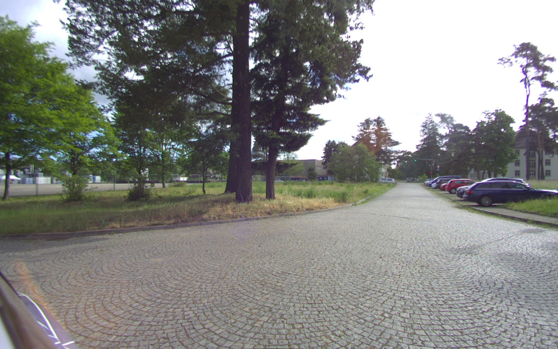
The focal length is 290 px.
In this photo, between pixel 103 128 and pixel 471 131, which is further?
pixel 471 131

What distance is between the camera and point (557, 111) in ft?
191

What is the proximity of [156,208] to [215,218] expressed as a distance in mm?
3453

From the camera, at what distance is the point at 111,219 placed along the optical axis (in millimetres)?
10549

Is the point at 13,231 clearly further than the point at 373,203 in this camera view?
No

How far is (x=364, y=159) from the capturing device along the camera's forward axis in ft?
241

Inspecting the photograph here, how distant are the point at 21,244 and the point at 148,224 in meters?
3.21

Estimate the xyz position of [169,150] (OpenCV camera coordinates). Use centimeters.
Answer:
(-1223, -257, 3374)

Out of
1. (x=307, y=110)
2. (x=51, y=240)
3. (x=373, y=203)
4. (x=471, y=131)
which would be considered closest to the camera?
(x=51, y=240)

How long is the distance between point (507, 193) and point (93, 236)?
19.7 m

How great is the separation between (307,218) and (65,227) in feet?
27.3

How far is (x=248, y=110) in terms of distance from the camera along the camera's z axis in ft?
42.5

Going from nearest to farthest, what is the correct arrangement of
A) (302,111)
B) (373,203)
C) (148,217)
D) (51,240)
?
(51,240) → (148,217) → (302,111) → (373,203)

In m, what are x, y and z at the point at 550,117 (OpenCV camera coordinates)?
(54.67, -10.83, 57.37)

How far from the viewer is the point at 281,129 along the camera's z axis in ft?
49.9

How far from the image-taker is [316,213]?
1336cm

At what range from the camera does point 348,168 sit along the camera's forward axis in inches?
2834

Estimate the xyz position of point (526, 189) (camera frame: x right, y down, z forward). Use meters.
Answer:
(13.60, 0.83, 15.68)

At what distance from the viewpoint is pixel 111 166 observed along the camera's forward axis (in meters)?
26.5

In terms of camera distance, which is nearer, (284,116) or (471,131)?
(284,116)

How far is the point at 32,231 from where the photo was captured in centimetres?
859

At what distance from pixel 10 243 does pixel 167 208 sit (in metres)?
5.35

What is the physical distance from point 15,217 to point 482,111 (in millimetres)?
89241
